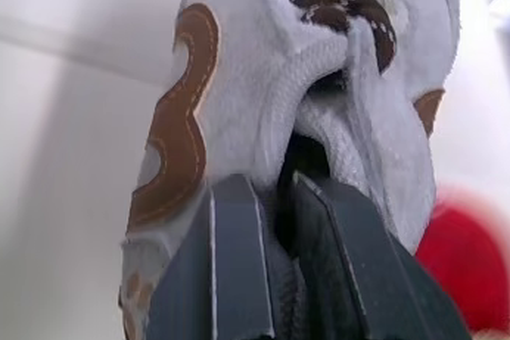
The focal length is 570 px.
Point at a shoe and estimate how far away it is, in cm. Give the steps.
Position in the image: (319, 15)
Endpoints: (159, 102), (429, 156)
Size in pixels = sqrt((429 - 159)**2 + (156 - 102)**2) = 275 px
Real size ~ 5.6 cm
Distance from the camera = focal length * real size / size in pixels = 570 * 5.6 / 275 = 11.6 cm
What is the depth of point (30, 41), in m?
0.226
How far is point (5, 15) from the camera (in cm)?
22.9
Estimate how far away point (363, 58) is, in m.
0.107
